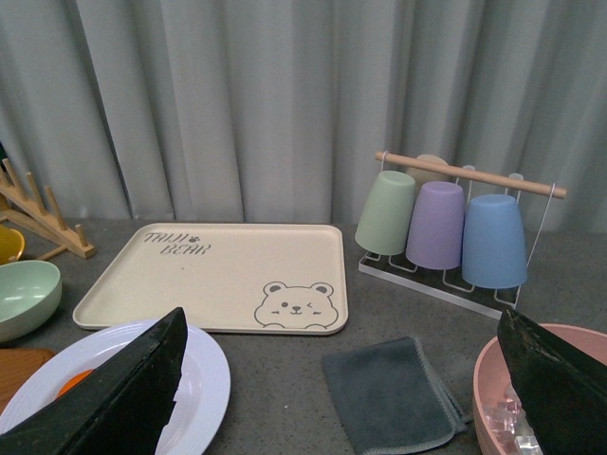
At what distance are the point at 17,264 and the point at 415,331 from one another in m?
0.579

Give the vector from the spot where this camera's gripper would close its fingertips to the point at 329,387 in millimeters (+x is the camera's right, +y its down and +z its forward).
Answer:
(20, 149, 317)

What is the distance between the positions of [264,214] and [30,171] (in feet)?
1.539

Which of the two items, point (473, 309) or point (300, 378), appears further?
point (473, 309)

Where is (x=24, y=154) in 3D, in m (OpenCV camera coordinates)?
(-0.539, -0.151, 0.720)

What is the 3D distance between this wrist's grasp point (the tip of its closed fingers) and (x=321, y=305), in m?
0.449

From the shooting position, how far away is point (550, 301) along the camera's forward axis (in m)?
0.546

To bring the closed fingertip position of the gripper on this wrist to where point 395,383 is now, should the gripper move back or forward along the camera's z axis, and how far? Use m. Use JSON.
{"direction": "forward", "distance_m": 0.316}

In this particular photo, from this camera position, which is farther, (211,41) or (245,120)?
(245,120)

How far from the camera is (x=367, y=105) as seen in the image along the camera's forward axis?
64.4 cm

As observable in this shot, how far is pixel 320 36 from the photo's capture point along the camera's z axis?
58.5cm

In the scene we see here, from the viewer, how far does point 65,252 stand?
67.7cm

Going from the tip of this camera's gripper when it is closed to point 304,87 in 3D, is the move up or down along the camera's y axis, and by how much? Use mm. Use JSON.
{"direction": "up", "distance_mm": 259}

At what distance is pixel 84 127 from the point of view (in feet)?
2.202

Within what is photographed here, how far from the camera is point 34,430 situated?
0.061m

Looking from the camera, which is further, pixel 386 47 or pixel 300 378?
pixel 386 47

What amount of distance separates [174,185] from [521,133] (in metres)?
0.648

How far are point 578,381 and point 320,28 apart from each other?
24.08 inches

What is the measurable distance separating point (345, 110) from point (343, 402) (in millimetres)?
476

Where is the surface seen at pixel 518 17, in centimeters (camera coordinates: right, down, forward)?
(32.6, -32.7, 56.9)

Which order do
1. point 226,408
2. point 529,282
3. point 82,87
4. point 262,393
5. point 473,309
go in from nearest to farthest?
point 226,408
point 262,393
point 473,309
point 529,282
point 82,87

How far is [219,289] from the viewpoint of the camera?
577 millimetres

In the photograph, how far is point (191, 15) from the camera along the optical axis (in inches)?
22.07

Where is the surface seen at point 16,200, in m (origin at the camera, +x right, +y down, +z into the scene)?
(-0.541, -0.060, 0.703)

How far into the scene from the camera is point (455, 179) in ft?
1.790

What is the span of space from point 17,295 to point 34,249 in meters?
0.161

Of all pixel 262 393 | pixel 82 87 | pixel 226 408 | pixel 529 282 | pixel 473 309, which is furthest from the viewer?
pixel 82 87
